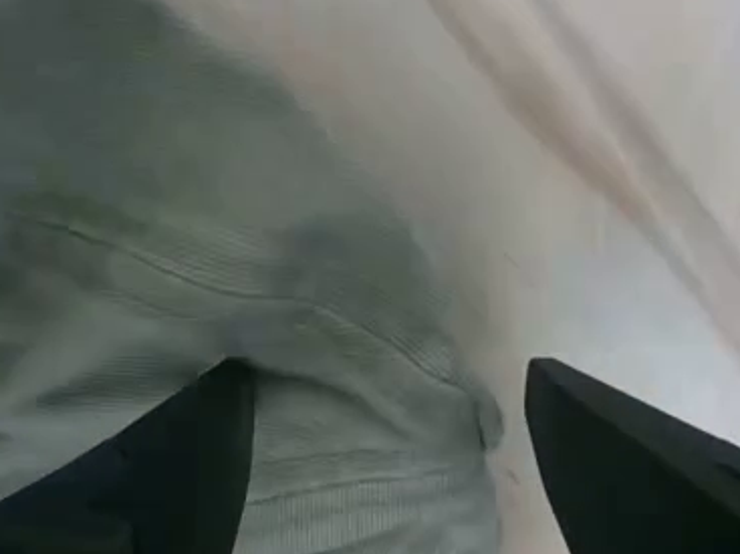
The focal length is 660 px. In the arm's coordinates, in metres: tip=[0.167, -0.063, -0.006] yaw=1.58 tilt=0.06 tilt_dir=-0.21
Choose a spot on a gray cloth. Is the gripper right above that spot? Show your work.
Gray cloth: at (285, 428)
Spot straight below the gripper: (389, 351)
Gap right in the picture ≈ -0.019 m
Gap up in the picture ≈ -0.016 m
Picture right, in the arm's axes = (cos(yaw), sin(yaw)) = (cos(1.58), sin(1.58)) = (-0.009, 1.000)
Picture up, in the arm's axes = (-sin(yaw), cos(yaw)) = (-1.000, -0.009)
Move = gap right * picture right + gap up * picture up = -0.019 * (-0.009, 1.000) + (-0.016) * (-1.000, -0.009) = (0.016, -0.019) m
Goal = tip + move = (0.167, -0.063) + (0.016, -0.019) = (0.183, -0.082) m
Distance to move = sqrt(0.016^2 + (-0.019)^2) = 0.025 m
Lined up (within 0.02 m)? 0.025 >= 0.02, so no
